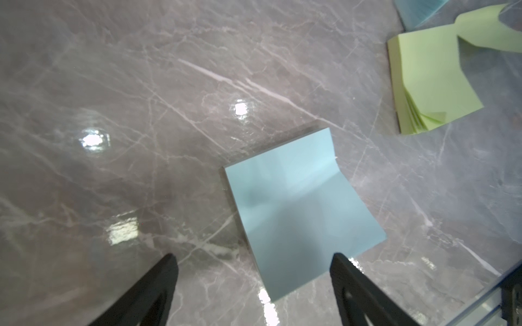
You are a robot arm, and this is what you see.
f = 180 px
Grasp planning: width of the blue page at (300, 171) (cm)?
7.6 cm

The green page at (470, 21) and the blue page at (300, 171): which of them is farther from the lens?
The green page

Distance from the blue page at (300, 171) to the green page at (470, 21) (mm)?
235 mm

